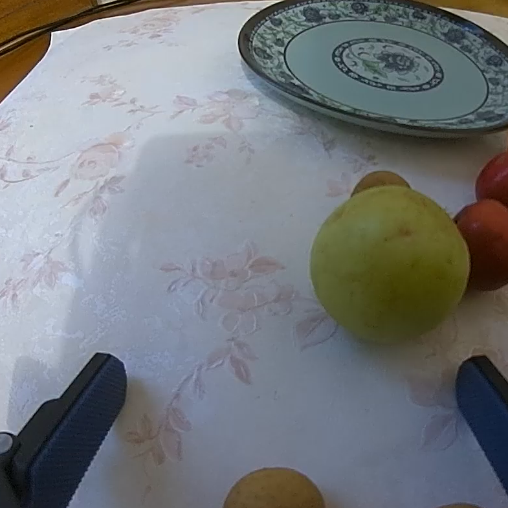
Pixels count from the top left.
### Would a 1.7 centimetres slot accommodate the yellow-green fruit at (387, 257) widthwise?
no

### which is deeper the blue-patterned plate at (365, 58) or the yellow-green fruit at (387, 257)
blue-patterned plate

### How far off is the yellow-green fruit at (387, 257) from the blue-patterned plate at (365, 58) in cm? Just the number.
17.7

